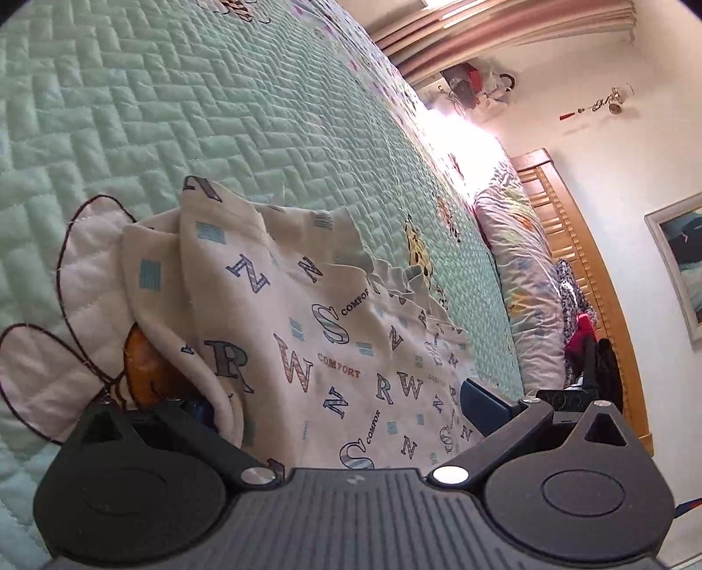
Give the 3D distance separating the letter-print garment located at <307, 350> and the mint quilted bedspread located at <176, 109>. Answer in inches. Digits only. 5.7
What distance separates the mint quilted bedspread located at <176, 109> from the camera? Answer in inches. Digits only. 5.2
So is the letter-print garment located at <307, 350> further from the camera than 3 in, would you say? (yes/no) yes
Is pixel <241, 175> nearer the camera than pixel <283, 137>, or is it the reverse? pixel <241, 175>
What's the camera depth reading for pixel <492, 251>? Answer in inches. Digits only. 41.8
